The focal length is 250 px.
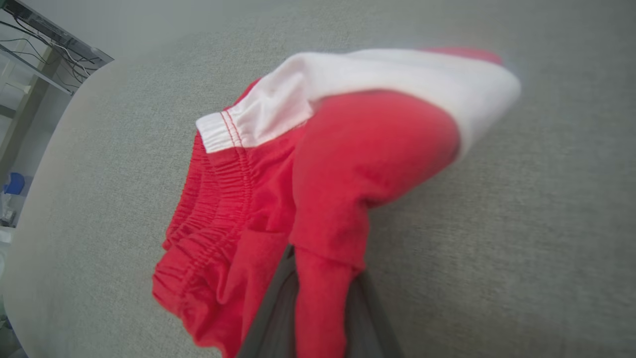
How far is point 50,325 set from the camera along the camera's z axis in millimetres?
225

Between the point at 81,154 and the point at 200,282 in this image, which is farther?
the point at 81,154

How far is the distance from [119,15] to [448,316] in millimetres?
984

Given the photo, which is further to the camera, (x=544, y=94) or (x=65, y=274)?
(x=65, y=274)

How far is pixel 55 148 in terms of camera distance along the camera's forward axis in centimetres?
38.4

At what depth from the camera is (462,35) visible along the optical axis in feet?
0.515

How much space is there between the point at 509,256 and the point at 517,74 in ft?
0.335

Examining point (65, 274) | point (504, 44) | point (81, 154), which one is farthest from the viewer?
point (81, 154)

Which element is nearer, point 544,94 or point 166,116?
point 544,94

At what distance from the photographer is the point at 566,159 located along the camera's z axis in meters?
0.107

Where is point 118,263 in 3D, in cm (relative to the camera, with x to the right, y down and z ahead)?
(-16.8, 7.3, 20.2)

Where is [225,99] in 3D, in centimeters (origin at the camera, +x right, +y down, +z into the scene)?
(-8.3, -7.3, 22.4)

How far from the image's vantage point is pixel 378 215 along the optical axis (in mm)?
129

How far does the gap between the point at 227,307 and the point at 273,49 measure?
0.715 ft

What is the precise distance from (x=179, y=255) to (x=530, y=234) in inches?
7.39

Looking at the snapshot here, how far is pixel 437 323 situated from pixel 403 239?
0.038 meters

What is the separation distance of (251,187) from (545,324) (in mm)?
156

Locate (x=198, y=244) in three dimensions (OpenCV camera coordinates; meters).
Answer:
(-0.073, 0.041, 0.152)

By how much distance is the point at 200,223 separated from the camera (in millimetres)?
162

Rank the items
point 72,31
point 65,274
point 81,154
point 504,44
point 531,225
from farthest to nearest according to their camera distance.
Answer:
point 72,31 → point 81,154 → point 65,274 → point 504,44 → point 531,225

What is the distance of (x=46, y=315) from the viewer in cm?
23.2

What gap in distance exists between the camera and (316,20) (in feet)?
0.723

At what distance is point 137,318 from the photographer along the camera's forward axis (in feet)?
0.566
